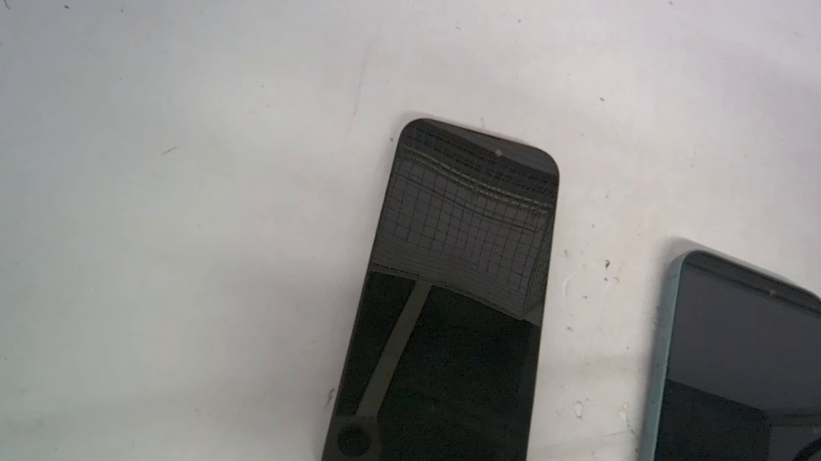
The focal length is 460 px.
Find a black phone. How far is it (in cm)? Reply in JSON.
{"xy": [445, 340], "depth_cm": 17.8}
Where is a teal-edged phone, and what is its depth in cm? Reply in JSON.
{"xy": [740, 425], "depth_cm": 18.4}
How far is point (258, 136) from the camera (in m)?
0.197
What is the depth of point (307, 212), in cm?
19.0
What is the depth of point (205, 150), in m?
0.191
